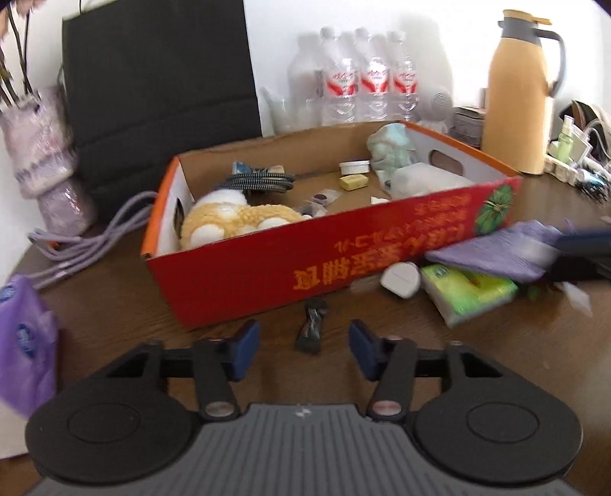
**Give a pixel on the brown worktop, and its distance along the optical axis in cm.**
<531, 353>, 14.0 cm

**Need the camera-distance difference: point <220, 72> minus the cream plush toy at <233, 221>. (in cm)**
7.7

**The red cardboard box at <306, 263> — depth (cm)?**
17.9

